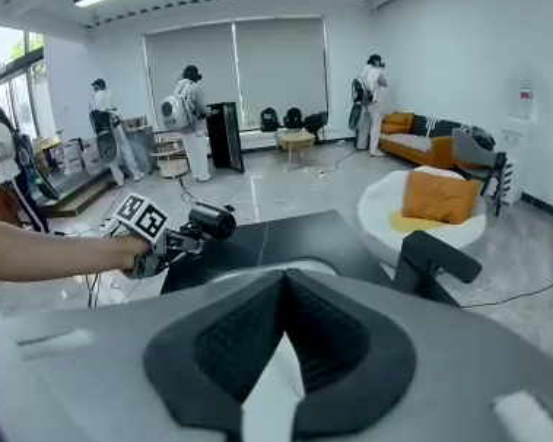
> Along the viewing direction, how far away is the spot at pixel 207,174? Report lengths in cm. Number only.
316.5
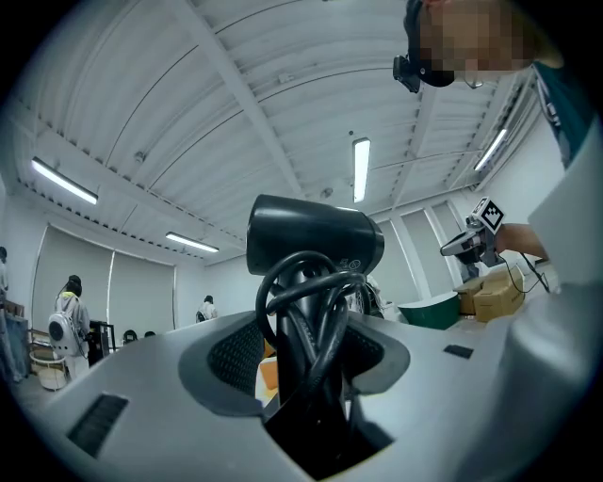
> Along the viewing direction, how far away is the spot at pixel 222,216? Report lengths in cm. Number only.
250.2
